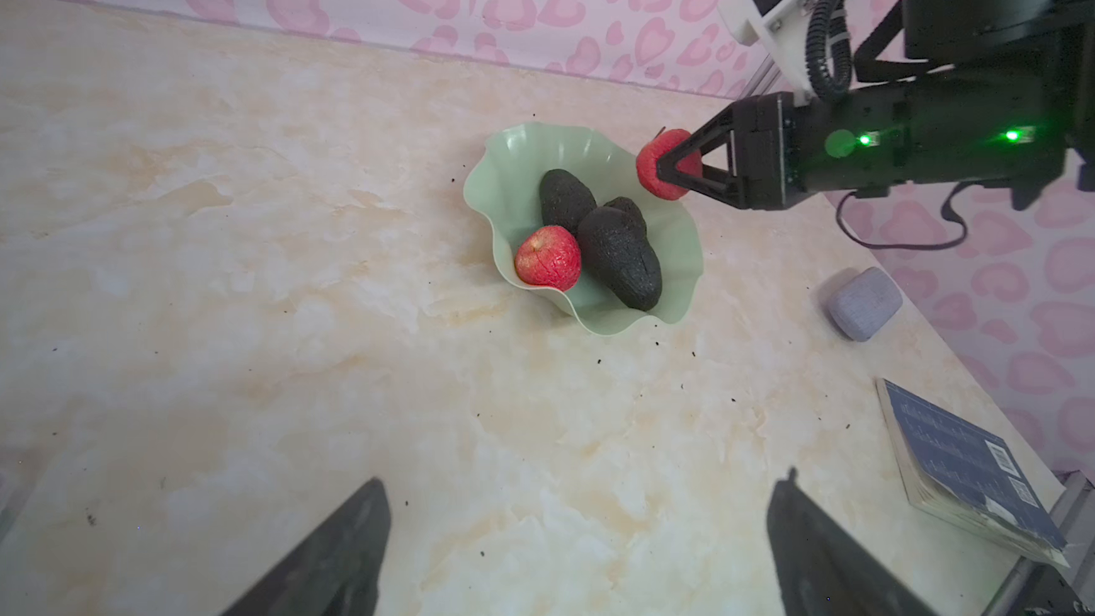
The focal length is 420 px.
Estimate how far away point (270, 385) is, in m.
0.265
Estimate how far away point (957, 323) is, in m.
0.652
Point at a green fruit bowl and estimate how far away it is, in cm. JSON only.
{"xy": [529, 148], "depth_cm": 41.9}
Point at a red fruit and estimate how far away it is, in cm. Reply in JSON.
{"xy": [546, 256], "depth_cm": 34.5}
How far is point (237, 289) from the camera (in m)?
0.290
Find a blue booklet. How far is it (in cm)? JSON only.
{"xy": [962, 474], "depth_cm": 43.9}
